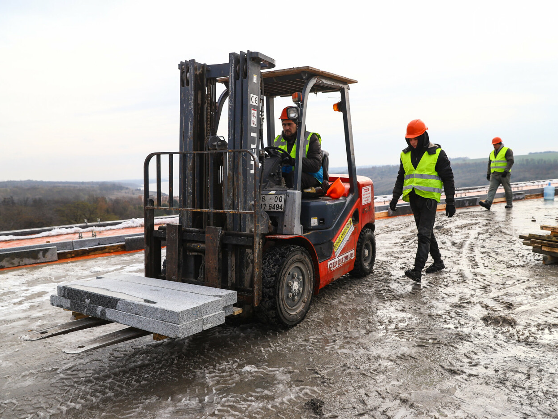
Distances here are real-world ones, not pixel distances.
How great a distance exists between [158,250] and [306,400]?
223cm

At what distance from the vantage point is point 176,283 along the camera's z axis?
382 cm

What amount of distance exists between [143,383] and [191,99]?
2.57m

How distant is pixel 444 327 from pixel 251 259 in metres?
2.05

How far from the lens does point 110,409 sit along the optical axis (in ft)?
9.30

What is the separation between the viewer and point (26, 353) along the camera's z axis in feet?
12.4

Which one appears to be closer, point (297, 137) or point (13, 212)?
point (297, 137)

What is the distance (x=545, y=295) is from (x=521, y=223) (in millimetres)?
6435

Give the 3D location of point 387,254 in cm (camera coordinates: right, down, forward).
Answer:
(199, 83, 779)

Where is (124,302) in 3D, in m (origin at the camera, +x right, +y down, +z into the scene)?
(-1.15, 0.70, 3.18)

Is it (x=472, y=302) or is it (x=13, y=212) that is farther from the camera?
(x=13, y=212)

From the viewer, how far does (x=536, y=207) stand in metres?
14.4

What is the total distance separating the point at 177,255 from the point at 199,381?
4.26ft

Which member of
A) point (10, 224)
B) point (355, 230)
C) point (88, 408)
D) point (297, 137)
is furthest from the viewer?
point (10, 224)

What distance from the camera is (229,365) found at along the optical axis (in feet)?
11.2

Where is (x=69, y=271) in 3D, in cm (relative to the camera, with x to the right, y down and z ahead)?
(-336, 100, 683)

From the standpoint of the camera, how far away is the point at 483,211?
1394cm

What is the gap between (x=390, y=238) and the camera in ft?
31.2

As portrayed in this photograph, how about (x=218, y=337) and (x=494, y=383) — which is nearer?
(x=494, y=383)

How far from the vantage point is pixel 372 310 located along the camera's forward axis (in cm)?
475

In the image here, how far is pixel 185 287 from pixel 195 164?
123 centimetres

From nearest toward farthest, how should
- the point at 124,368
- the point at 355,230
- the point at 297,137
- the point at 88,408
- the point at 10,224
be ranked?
1. the point at 88,408
2. the point at 124,368
3. the point at 297,137
4. the point at 355,230
5. the point at 10,224

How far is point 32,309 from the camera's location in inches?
194
